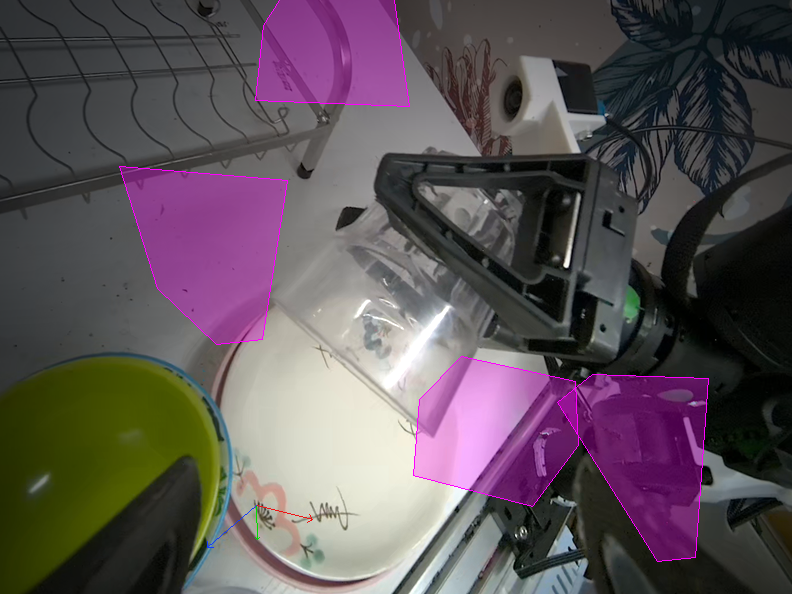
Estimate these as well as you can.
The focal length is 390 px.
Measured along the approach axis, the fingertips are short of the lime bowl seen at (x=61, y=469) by 7cm.
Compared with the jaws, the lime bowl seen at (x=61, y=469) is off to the left.
